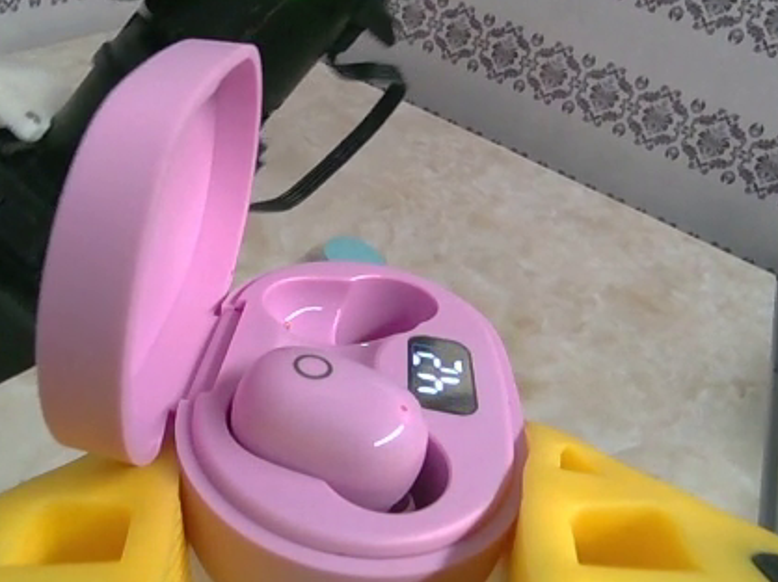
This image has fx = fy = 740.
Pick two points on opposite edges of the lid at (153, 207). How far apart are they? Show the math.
Actual span ≈ 4.5 cm
Edges: (92, 453), (195, 41)
Apparent span = √((195 − 92)² + (453 − 41)²) = 425 px
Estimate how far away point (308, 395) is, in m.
0.07
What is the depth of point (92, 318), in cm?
6.4
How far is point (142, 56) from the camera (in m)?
0.23
